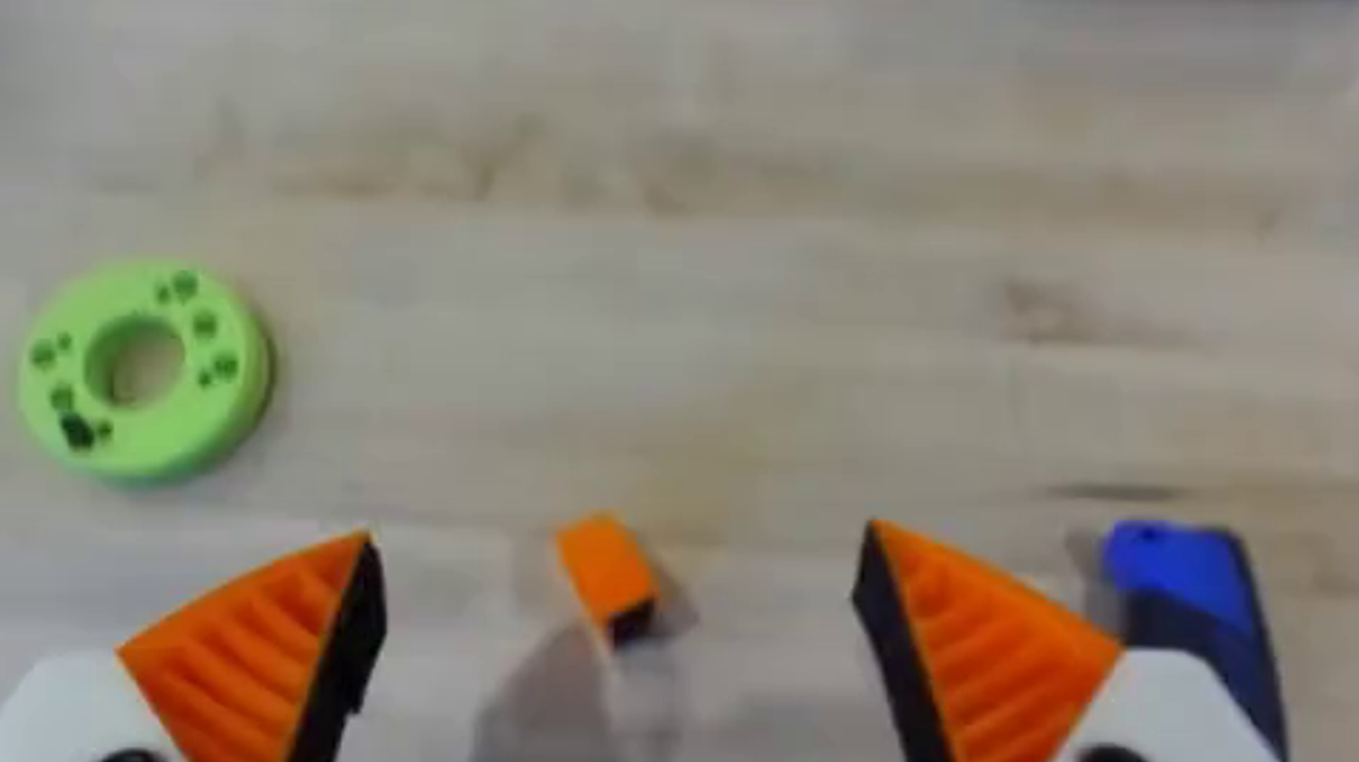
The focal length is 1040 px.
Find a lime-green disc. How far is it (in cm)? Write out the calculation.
Location: (157, 439)
Opposite edges: (21, 371), (271, 371)
Apparent size = 271 − 21 = 250 px
Real size ≈ 9.2 cm
Depth = focal length × real size / apparent size = 1040 × 9.2 / 250 = 38.3 cm
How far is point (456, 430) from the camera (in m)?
0.396
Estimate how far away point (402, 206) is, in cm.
42.4
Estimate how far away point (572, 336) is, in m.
0.406
